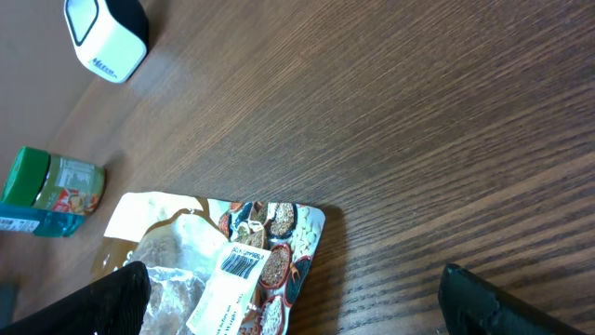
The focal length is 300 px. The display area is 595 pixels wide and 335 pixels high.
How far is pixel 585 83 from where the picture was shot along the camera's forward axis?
0.101 meters

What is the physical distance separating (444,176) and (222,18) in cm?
25.8

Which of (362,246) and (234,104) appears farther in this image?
(234,104)

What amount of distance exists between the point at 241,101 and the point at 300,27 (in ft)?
0.225

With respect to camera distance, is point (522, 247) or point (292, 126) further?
point (292, 126)

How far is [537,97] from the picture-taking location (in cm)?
10.8

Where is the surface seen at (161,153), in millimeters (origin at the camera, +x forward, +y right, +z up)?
(293, -130, 14)

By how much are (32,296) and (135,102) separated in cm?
34.0

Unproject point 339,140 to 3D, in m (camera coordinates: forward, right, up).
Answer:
(0.160, 0.024, 0.014)

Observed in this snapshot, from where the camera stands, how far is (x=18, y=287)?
51.8cm

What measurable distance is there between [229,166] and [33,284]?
1.523 ft

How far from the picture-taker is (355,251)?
13.7 centimetres

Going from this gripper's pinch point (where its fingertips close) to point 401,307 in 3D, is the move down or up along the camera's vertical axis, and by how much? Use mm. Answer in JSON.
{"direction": "down", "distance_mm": 21}

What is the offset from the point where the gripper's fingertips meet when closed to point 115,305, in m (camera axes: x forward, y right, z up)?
(-0.017, -0.046, -0.001)

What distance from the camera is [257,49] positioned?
0.768 ft

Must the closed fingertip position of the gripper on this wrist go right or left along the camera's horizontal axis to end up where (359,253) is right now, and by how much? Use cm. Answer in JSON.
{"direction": "right", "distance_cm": 2.9}

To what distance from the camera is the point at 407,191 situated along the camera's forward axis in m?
0.129

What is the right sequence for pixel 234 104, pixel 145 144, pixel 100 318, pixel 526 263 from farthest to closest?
pixel 145 144 → pixel 234 104 → pixel 526 263 → pixel 100 318

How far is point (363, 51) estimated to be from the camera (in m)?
0.166

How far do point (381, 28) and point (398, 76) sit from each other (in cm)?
3.4

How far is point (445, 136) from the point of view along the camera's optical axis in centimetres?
12.6

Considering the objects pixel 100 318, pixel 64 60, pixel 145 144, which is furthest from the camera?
pixel 64 60

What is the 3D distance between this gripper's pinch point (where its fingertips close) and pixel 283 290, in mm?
49

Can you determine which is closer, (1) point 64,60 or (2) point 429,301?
(2) point 429,301

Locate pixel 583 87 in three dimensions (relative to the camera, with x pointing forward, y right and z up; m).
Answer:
(0.101, 0.097, 0.027)

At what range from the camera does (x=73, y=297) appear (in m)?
0.068

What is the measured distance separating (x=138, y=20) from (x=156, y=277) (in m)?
0.369
